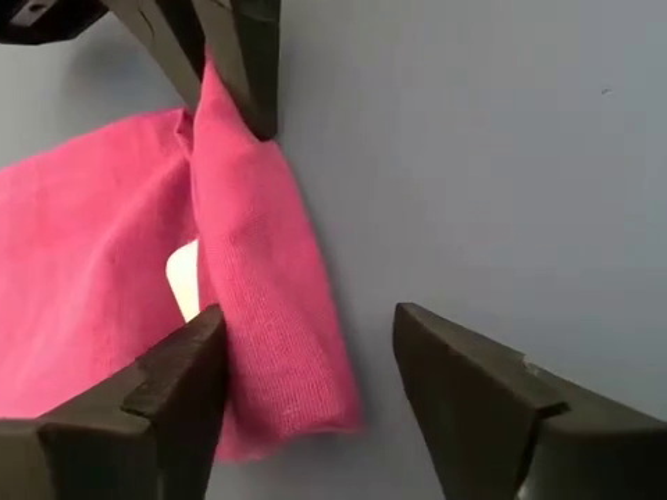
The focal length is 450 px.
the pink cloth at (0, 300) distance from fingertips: 11.3 centimetres
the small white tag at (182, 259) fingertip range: 4.7 centimetres
